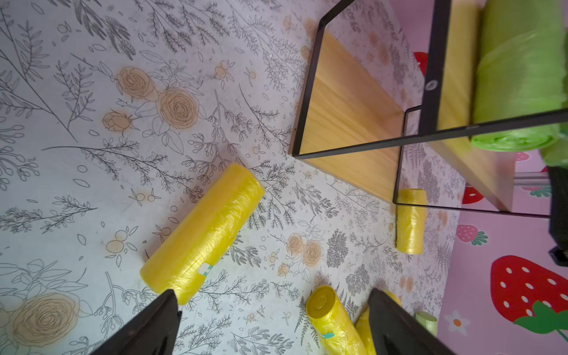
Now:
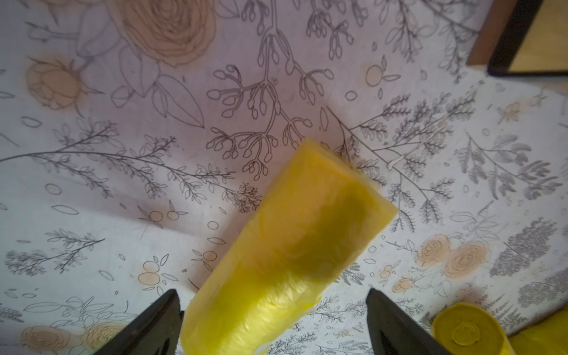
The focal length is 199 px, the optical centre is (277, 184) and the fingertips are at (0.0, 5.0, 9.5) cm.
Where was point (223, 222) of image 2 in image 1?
[180, 207]
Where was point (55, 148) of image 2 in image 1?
[98, 147]
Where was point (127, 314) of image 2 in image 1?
[79, 284]
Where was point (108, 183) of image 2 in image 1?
[119, 171]
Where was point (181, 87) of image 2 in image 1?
[177, 136]
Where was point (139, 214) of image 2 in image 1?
[130, 193]
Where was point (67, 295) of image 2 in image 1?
[32, 257]
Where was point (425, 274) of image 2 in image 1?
[294, 262]
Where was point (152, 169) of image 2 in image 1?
[149, 168]
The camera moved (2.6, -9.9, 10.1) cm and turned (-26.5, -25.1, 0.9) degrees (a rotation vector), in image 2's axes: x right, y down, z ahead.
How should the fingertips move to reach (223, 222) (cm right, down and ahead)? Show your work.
Match in image 1: (180, 207)
Lens distortion: small
Without the rotation = (180, 207) rotated by (26.5, 25.1, -0.9) degrees = (273, 114)
Disparity in y = 114 - 222 = -108 px
Pixels from centre = 114 - 184 = -70 px
Depth = (focal length * move down - pixels from centre * move ahead) / disparity = (199 * (-9.9) - (-70) * 10.1) / (-108) = (-1970.1 - (-707)) / (-108) = -1263.1 / (-108) = 11.7 cm
Right of the camera = (x - centre x) * depth / focal length = (223 - 277) * 11.7 / 199 = -3.2 cm
Down from the camera = (y - centre y) * depth / focal length = (222 - 184) * 11.7 / 199 = 2.2 cm
Offset = (right, down, depth) - fingertips = (-3.2, 2.2, 11.7) - (0.0, 5.0, 9.5) = (-3.2, -2.8, 2.2) cm
If I closed now, would that point be between the fingertips? no
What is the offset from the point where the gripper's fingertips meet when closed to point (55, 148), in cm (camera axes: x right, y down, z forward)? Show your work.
Match in image 1: (98, 147)
Lens distortion: small
Without the rotation = (98, 147) rotated by (26.5, 25.1, -0.9) degrees = (199, 61)
Disparity in x = 199 - 55 = 144 px
Pixels from centre = 199 - 277 = -78 px
Depth = (focal length * move right - pixels from centre * move ahead) / disparity = (199 * 2.6 - (-78) * 10.1) / 144 = (517.4 - (-787.8)) / 144 = 1305.2 / 144 = 9.1 cm
Right of the camera = (x - centre x) * depth / focal length = (55 - 277) * 9.1 / 199 = -10.2 cm
Down from the camera = (y - centre y) * depth / focal length = (148 - 184) * 9.1 / 199 = -1.6 cm
Offset = (right, down, depth) - fingertips = (-10.2, -1.6, 9.1) - (0.0, 5.0, 9.5) = (-10.2, -6.6, -0.4) cm
If I closed now, would that point be between the fingertips? no
